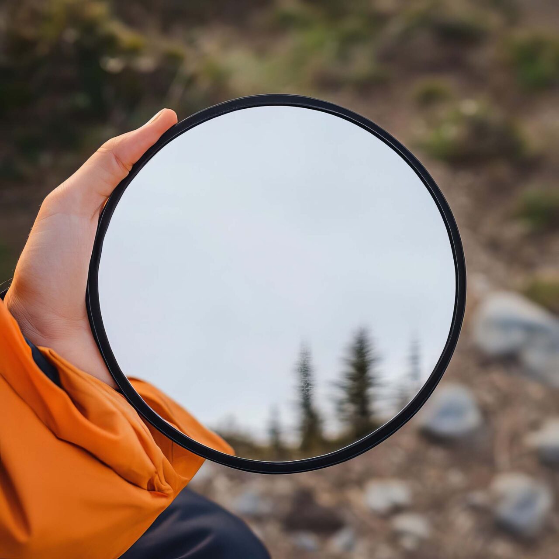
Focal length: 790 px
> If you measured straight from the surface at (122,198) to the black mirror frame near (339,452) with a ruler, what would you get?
approx. 0.172m
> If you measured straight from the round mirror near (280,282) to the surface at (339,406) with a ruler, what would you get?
approx. 0.077m
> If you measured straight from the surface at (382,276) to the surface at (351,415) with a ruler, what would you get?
approx. 0.079m
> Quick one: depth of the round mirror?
approx. 0.450m
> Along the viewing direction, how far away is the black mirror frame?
approx. 0.398m
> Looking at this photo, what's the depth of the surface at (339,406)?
approx. 0.439m
